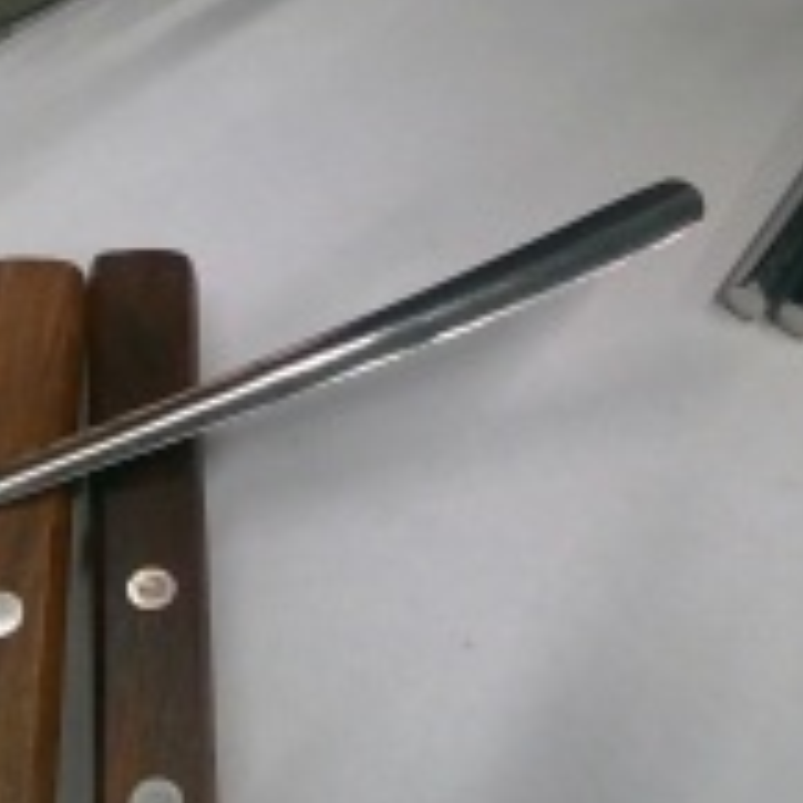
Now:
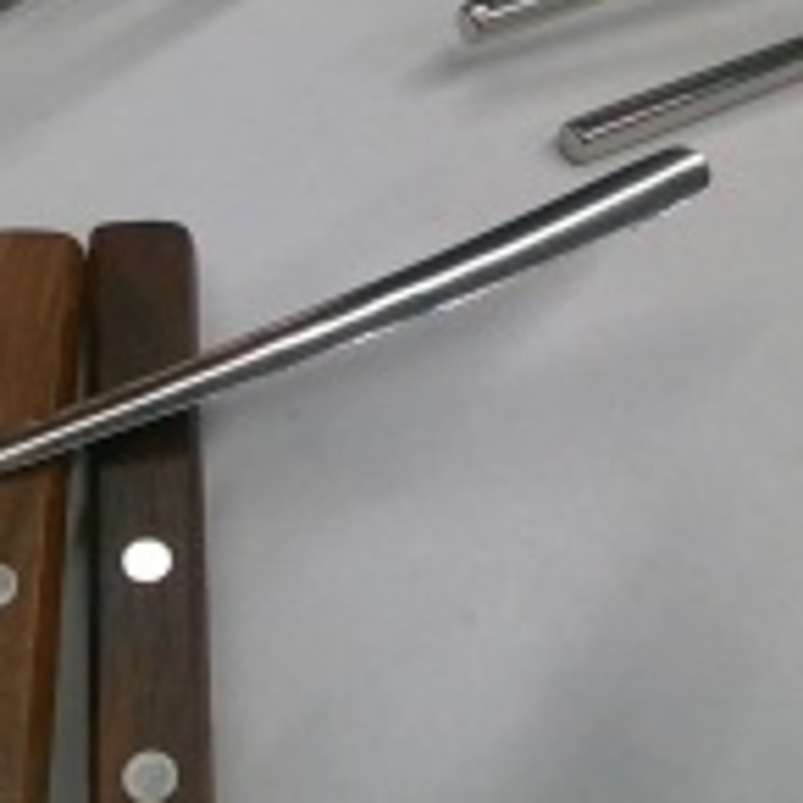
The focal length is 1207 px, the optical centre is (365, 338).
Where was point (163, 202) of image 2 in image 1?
[165, 229]
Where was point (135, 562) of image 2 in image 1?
[140, 590]
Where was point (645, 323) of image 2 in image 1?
[640, 351]
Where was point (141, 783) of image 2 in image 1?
out of view
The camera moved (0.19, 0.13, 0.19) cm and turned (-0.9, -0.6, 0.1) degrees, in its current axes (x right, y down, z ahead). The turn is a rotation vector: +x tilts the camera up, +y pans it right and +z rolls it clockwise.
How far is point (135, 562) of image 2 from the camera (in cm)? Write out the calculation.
Match in image 1: (140, 590)
Lens distortion: small
With the camera's turn undone = (140, 590) rotated by (0.9, 0.6, -0.1) degrees = (154, 570)
Shift in x = 154 - 135 = 19 px
Pixels from centre = 154 - 365 = -211 px
Depth = (focal length * move right - pixels from centre * move ahead) / shift = (1207 * 0.19 - (-211) * 0.19) / 19 = (229.33 - (-40.09)) / 19 = 269.42 / 19 = 14.2 cm
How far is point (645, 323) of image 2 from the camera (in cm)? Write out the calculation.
Match in image 1: (640, 351)
Lens distortion: small
With the camera's turn undone = (640, 351) rotated by (0.9, 0.6, -0.1) degrees = (653, 332)
Shift in y = 332 - 323 = 9 px, too small to triangulate
Depth by eye ≈ 20.2 cm
